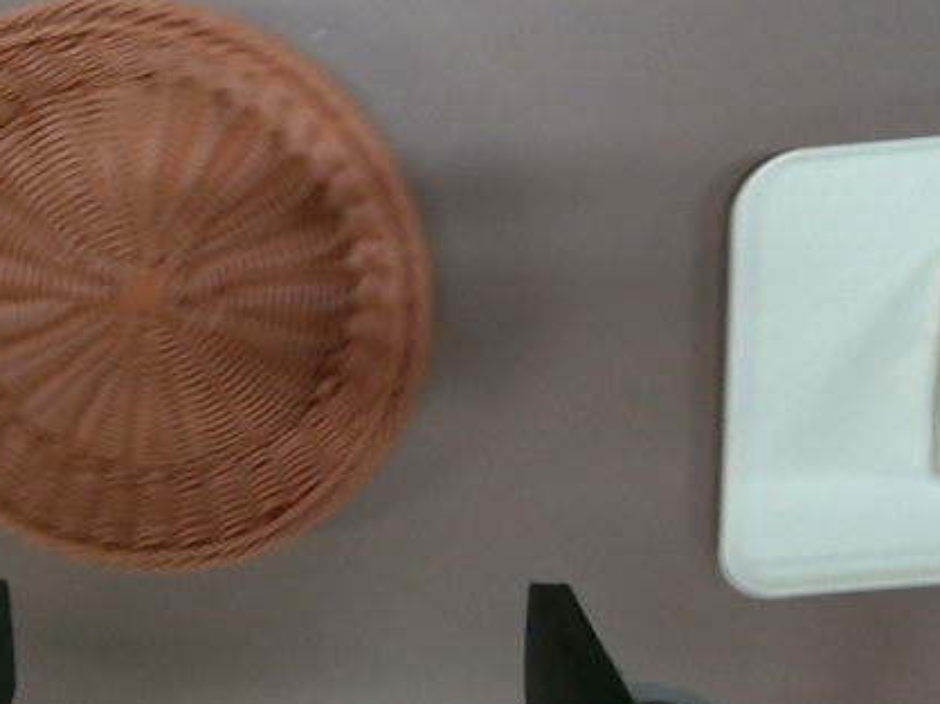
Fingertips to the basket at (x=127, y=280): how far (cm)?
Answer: ~33.0 cm
